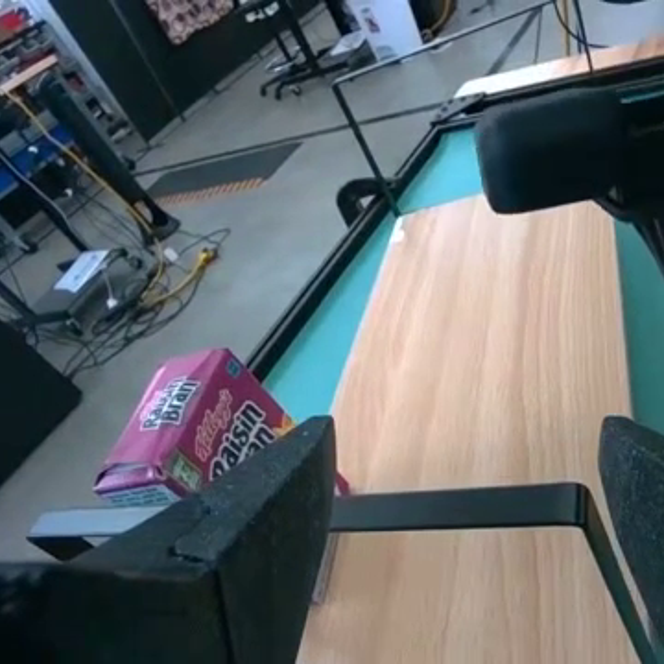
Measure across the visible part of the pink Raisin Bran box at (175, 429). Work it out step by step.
True span ≈ 8.1 cm
Endpoints: (96, 482), (255, 378)
Span in pixels = √((255 − 96)² + (482 − 378)²) = 190 px
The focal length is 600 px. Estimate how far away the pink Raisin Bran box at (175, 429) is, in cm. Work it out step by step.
Distance from the camera = focal length × true span ÷ span in pixels = 600 × 8.1 ÷ 190 = 25.6 cm
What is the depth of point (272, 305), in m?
2.477
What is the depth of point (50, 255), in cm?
382.6
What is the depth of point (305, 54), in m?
4.487
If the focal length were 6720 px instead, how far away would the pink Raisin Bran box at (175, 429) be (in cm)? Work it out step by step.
Distance from the camera = focal length × true span ÷ span in pixels = 6720 × 8.1 ÷ 190 = 286.5 cm
